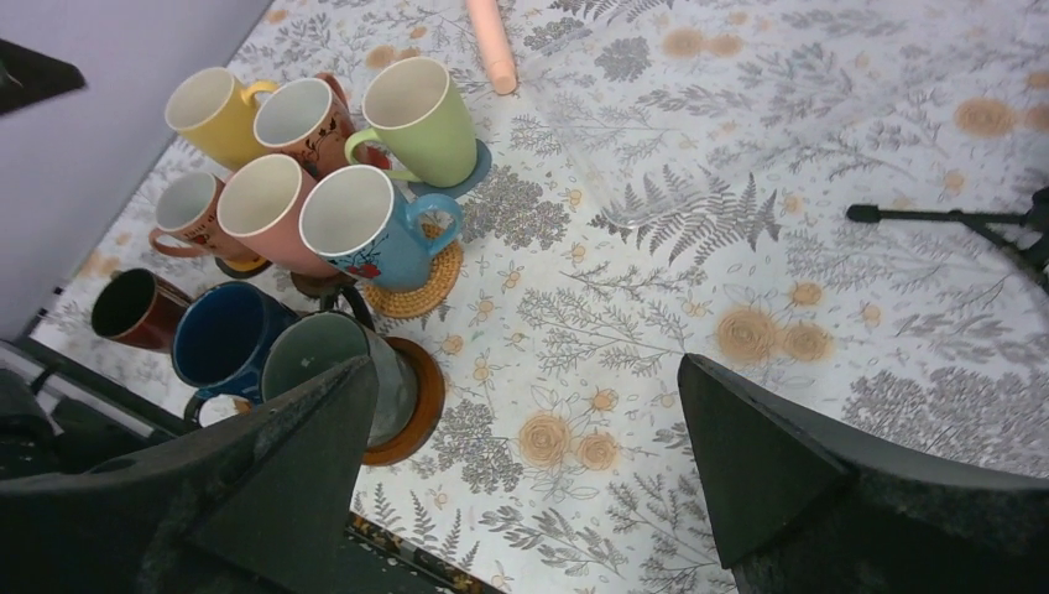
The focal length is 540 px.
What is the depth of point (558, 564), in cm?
37.2
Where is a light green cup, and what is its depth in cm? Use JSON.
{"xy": [438, 135], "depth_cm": 45.8}
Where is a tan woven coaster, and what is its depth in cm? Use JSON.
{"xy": [402, 306], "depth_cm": 48.8}
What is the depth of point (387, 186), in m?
0.415
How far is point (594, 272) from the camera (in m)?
0.457
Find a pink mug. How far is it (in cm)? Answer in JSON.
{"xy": [271, 185], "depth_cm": 48.0}
